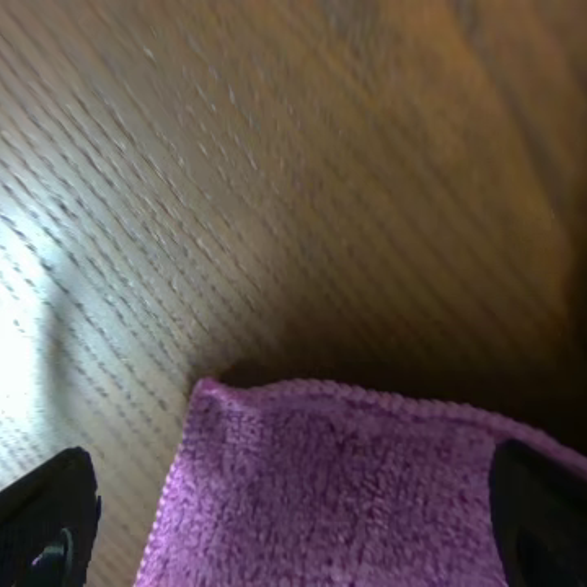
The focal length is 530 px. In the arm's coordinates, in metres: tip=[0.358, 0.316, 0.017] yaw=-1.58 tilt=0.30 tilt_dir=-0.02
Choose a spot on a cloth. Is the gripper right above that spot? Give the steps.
Cloth: pixel (328, 489)
Going straight down, the gripper lands at: (281, 440)
Offset right in the picture ≈ 0.010 m
Offset up in the picture ≈ -0.011 m
Picture right, in the arm's axes = (cos(yaw), sin(yaw)) = (cos(-1.58), sin(-1.58)) = (-0.009, -1.000)
Picture up, in the arm's axes = (-sin(yaw), cos(yaw)) = (1.000, -0.009)
Move = offset right · picture right + offset up · picture up = 0.010 · (-0.009, -1.000) + (-0.011) · (1.000, -0.009) = (-0.011, -0.010) m
Target = tip + move = (0.358, 0.316) + (-0.011, -0.010) = (0.347, 0.306) m
Distance to move = √((-0.011)² + (-0.010)²) = 0.015 m
Lined up (within 0.02 m)? 0.015 < 0.02, so yes
